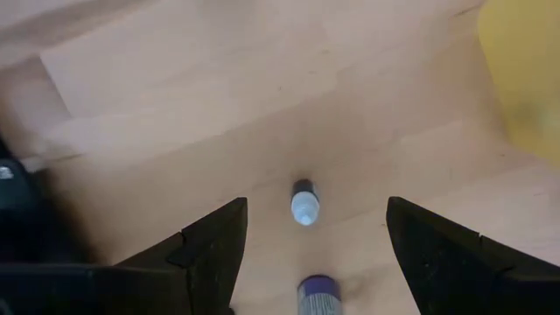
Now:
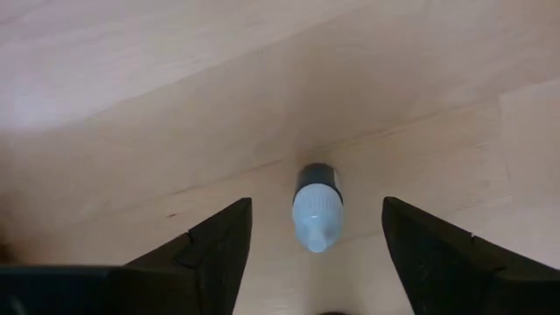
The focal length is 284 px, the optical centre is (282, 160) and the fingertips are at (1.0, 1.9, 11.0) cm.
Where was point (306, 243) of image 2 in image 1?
[300, 221]
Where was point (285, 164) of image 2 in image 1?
[284, 180]
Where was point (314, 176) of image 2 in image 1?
[302, 187]
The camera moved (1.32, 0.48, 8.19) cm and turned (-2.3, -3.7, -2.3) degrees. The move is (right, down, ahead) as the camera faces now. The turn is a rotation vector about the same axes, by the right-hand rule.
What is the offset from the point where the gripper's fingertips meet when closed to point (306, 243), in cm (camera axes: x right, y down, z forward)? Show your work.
Same point in image 1: (300, 221)
Lens distortion: small
Without the rotation = (300, 221) rotated by (2.3, 3.7, 2.3) degrees = (316, 211)
Disparity in y = 211 - 243 = -32 px
Pixels from centre = 211 - 160 = 51 px
Depth = (focal length · move down - pixels from centre · move ahead) / disparity = (284 · 0.48 - 51 · 8.19) / (-32) = (136.32 - 417.69) / (-32) = -281.37 / (-32) = 8.8 cm
Right of the camera = (x - centre x) · depth / focal length = (306 - 282) · 8.8 / 284 = 0.7 cm
Down from the camera = (y - centre y) · depth / focal length = (243 - 160) · 8.8 / 284 = 2.6 cm
From the fingertips = (right, down, depth) - fingertips = (0.7, 2.6, 8.8) - (1.0, 1.9, 11.0) = (-0.3, 0.7, -2.2) cm
Would the fingertips close on that exact spot? yes
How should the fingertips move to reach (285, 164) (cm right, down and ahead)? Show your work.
Same point in image 1: (284, 180)
Lens distortion: small
Without the rotation = (284, 180) rotated by (2.3, 3.7, 2.3) degrees = (302, 169)
Disparity in x = 302 - 285 = 17 px
Pixels from centre = 302 - 282 = 20 px
Depth = (focal length · move right - pixels from centre · move ahead) / disparity = (284 · 1.32 - 20 · 8.19) / 17 = (374.88 - 163.8) / 17 = 211.08 / 17 = 12.4 cm
Right of the camera = (x - centre x) · depth / focal length = (285 - 282) · 12.4 / 284 = 0.1 cm
Down from the camera = (y - centre y) · depth / focal length = (164 - 160) · 12.4 / 284 = 0.2 cm
From the fingertips = (right, down, depth) - fingertips = (0.1, 0.2, 12.4) - (1.0, 1.9, 11.0) = (-0.9, -1.7, 1.4) cm
Would the fingertips close on that exact spot? no
